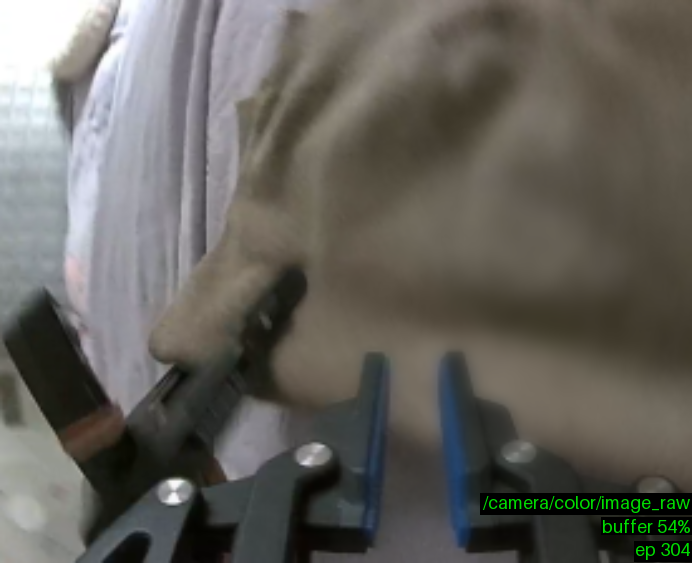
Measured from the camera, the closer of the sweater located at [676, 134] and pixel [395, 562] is the sweater located at [676, 134].
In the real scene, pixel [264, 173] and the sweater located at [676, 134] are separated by 9.8 in, point to point.
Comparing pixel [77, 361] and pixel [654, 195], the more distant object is pixel [77, 361].
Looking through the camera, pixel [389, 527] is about 8.6 in away.
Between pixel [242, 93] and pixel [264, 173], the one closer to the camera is pixel [264, 173].
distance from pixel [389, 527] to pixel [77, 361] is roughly 6.9 in
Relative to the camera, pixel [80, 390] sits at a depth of 6.4 in.
